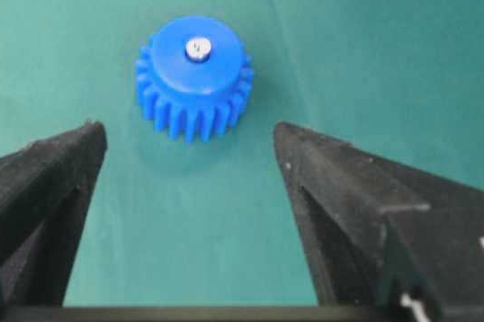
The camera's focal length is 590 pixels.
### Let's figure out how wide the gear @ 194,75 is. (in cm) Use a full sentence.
The width across the gear @ 194,75 works out to 6.4 cm.

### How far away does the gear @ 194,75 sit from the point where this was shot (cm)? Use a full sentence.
The gear @ 194,75 is at a depth of 30.0 cm.

